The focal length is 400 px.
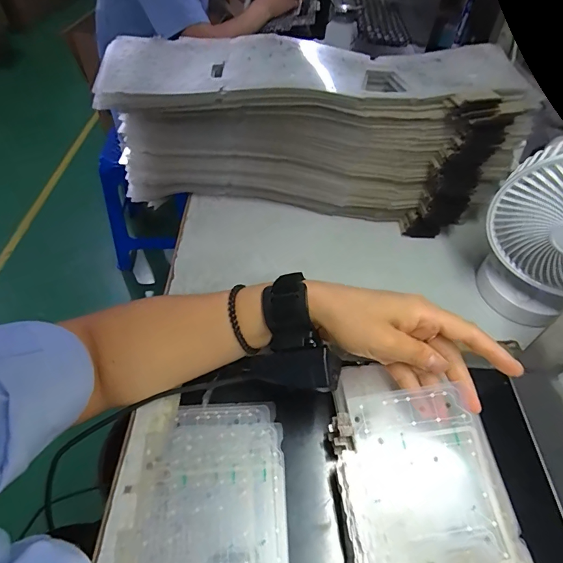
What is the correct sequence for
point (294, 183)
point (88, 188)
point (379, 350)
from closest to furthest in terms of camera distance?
point (379, 350) → point (294, 183) → point (88, 188)

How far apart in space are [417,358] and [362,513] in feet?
0.39

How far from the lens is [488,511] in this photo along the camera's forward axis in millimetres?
280

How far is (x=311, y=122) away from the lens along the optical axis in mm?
433

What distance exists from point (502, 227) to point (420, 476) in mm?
242

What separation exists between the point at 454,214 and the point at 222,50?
0.33 m

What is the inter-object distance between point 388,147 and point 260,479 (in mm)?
358

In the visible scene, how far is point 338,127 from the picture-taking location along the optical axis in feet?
1.42

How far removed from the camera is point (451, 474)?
0.29 meters

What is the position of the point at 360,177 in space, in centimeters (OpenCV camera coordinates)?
(9.3, -12.3, 46.5)

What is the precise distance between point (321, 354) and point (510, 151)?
32.9cm

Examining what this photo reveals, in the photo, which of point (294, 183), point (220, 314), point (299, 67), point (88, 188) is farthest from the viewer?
point (88, 188)

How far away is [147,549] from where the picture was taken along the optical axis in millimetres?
286

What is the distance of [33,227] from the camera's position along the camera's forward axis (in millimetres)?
1672

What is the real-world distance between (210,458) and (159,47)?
1.465 feet

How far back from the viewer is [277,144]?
1.522 feet

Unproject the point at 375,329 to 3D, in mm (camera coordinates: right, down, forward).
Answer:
(68, 35, 287)

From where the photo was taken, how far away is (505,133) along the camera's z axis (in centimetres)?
42.1

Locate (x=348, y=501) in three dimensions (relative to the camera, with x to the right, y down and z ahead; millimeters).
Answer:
(49, 161, 290)

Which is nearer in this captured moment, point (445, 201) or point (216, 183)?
point (445, 201)

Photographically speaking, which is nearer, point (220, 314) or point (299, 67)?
point (220, 314)

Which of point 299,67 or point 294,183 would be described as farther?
point 294,183

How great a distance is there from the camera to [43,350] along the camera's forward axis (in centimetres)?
27.9
